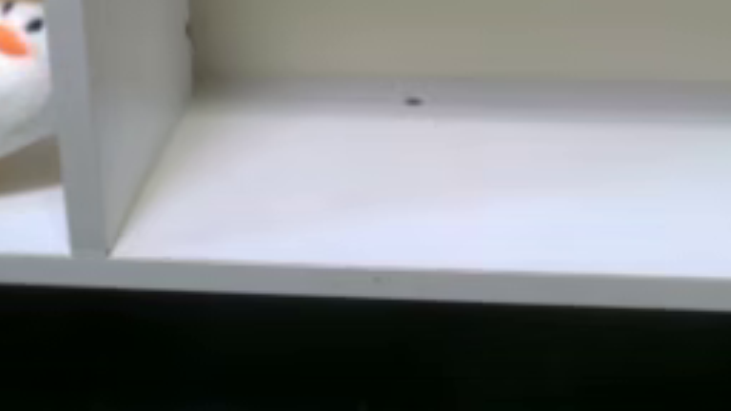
1. What distance is there between the point at column 441, row 295 and the point at column 181, row 401?
1: 13.9 centimeters
2: 1.8 centimeters
3: 3.5 centimeters
4: 7.0 centimeters
1: 13.9 centimeters
2. What's the distance from my viewpoint to the point at column 661, row 15?
1: 10.9 centimeters
2: 44.7 centimeters
3: 22.1 centimeters
4: 90.4 centimeters
2: 44.7 centimeters
3. Estimate the distance between the camera and the point at column 275, row 84.
1: 195.4 centimeters
2: 120.2 centimeters
3: 45.5 centimeters
4: 74.0 centimeters
3: 45.5 centimeters
4. Which is further off, the point at column 181, row 401 or the point at column 441, row 295?
1: the point at column 441, row 295
2: the point at column 181, row 401
2: the point at column 181, row 401
5. What's the depth to the point at column 598, row 67?
1: 45.9 centimeters
2: 100.6 centimeters
3: 220.9 centimeters
1: 45.9 centimeters
6. Which one is more in the foreground, the point at column 227, row 21 or the point at column 429, row 275?
1: the point at column 429, row 275
2: the point at column 227, row 21
1: the point at column 429, row 275
